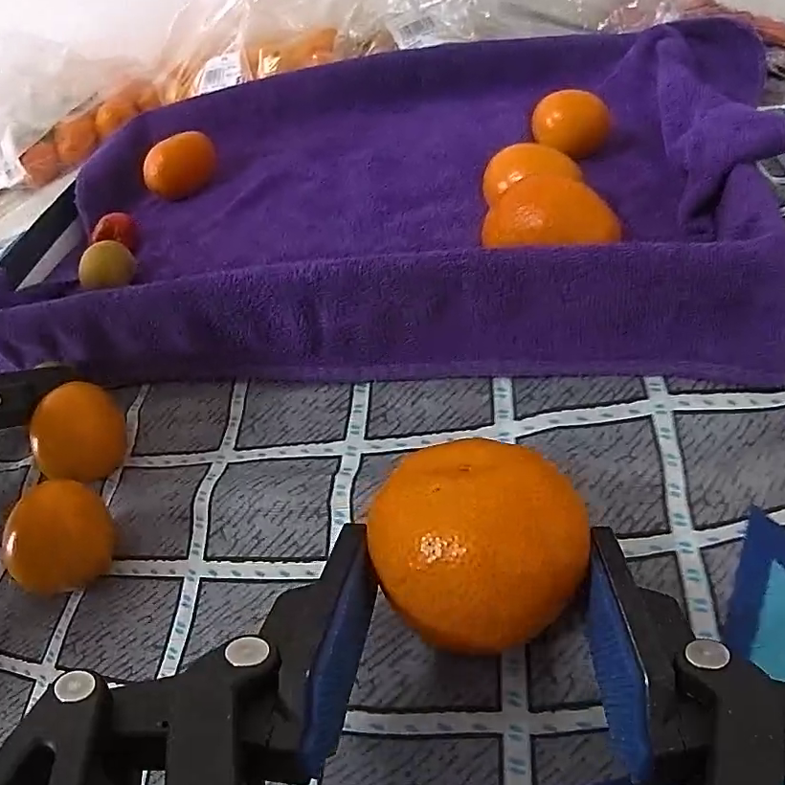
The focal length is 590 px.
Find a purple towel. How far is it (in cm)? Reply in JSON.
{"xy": [314, 152], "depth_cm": 28.2}
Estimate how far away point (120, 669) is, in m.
0.12
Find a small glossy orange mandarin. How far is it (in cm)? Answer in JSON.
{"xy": [570, 122], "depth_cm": 22.5}
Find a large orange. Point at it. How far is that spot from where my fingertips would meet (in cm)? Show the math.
Where the fingertips would meet: pixel (481, 553), depth ~ 12.9 cm
Large orange: pixel (474, 527), depth ~ 10.2 cm
Ahead = object depth - fingertip depth = 10.2 - 12.9 = -2.7 cm
Right of the fingertips ~ -0.2 cm
Down from the fingertips ~ -1.2 cm
Distance = sqrt(ahead**2 + right**2 + down**2) = sqrt((-2.7)**2 + (-0.2)**2 + (-1.2)**2) = 3.0 cm
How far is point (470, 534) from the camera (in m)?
0.10
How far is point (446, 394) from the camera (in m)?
0.17
